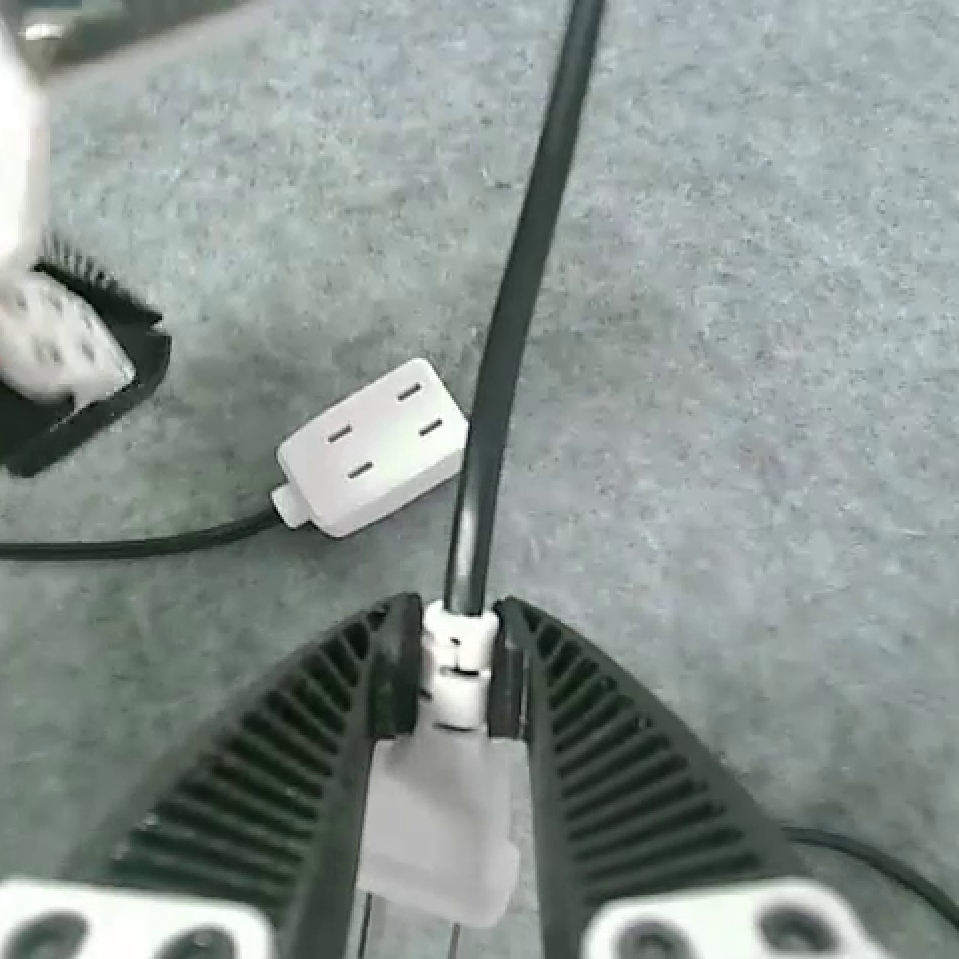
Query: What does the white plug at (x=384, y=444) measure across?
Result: My estimate is 32 mm.
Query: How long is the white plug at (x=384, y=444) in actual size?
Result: That's around 56 mm.
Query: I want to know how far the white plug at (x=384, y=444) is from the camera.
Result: Approximately 239 mm.
